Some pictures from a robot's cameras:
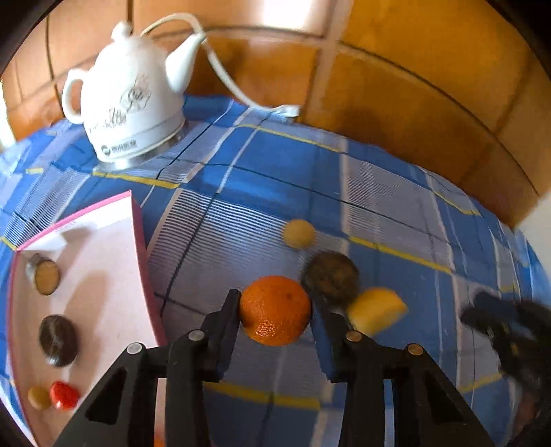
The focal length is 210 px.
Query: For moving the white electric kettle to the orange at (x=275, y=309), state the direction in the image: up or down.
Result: down
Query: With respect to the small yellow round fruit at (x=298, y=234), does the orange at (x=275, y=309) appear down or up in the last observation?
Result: down
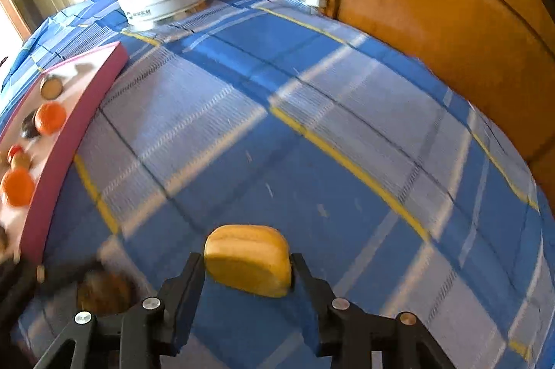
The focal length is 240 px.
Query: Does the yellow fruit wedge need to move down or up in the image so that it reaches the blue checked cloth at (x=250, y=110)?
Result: up
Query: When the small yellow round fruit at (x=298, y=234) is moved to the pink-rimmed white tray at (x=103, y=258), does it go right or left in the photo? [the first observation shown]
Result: left
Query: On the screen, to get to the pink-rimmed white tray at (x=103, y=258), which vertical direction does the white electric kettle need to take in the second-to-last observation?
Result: down
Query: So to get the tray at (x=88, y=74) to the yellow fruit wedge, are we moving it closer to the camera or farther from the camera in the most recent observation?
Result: closer
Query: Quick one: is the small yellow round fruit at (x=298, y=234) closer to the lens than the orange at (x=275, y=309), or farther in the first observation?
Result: farther
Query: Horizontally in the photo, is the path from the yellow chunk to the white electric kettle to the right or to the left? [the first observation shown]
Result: left
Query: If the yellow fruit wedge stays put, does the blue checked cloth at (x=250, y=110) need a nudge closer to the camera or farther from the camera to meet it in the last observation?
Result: closer
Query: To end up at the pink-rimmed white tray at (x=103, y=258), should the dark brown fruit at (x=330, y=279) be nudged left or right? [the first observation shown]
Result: left
